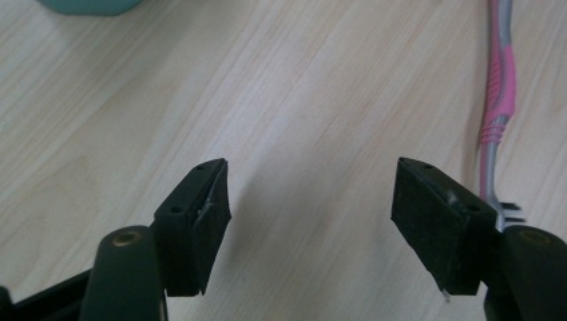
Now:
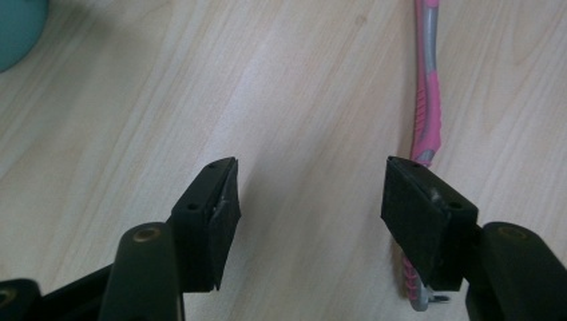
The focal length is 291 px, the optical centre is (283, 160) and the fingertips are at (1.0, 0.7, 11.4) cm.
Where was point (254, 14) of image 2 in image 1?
out of view
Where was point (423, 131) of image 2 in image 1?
[497, 98]
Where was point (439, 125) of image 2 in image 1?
[514, 92]
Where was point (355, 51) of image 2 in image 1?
[430, 26]
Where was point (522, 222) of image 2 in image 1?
out of view
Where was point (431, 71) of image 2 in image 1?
[505, 45]
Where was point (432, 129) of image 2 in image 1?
[507, 96]
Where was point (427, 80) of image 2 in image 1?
[501, 53]
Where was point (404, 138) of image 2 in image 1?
[476, 107]
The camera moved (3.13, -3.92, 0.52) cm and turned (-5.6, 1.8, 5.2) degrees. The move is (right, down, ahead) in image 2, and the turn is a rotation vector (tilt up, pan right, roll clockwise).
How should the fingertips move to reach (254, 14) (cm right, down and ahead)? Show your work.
Same point in image 1: out of view, so can't triangulate
Depth ≈ 14.2 cm
Right of the camera = (x - centre x) * depth / focal length = (254 - 283) * 14.2 / 291 = -1.4 cm
Down from the camera = (y - centre y) * depth / focal length = (14 - 160) * 14.2 / 291 = -7.1 cm
From the fingertips = (right, down, depth) - fingertips = (-1.4, -7.1, 14.2) - (1.0, 0.7, 11.4) = (-2.4, -7.8, 2.8) cm
Between the fingers? no
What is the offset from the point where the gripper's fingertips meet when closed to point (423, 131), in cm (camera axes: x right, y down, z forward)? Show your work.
Same point in image 1: (497, 98)
Lens distortion: small
Without the rotation = (497, 98) rotated by (5.6, -1.8, -5.2) degrees = (481, 50)
Shift in y = 50 - 131 = -81 px
Pixels from centre = 50 - 160 = -110 px
Depth = (focal length * move down - pixels from centre * move ahead) / shift = (291 * (-3.92) - (-110) * 0.52) / (-81) = (-1140.72 - (-57.2)) / (-81) = -1083.52 / (-81) = 13.4 cm
Right of the camera = (x - centre x) * depth / focal length = (423 - 283) * 13.4 / 291 = 6.4 cm
Down from the camera = (y - centre y) * depth / focal length = (131 - 160) * 13.4 / 291 = -1.3 cm
From the fingertips = (right, down, depth) - fingertips = (6.4, -1.3, 13.4) - (1.0, 0.7, 11.4) = (5.4, -2.0, 2.0) cm
Between the fingers? no
